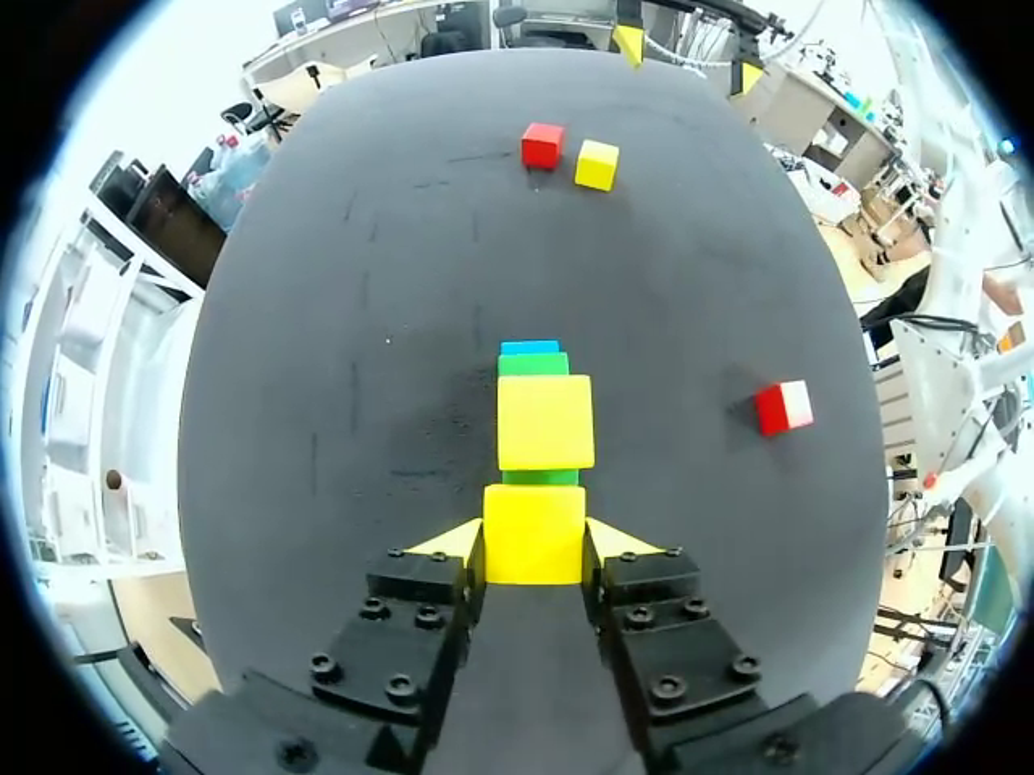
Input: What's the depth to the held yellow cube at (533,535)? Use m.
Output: ~0.102 metres.
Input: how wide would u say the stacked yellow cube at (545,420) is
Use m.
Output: ~0.030 metres.
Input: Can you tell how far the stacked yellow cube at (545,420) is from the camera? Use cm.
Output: ~10.8 centimetres.
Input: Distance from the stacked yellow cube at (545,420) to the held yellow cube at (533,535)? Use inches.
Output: ~1.5 inches.
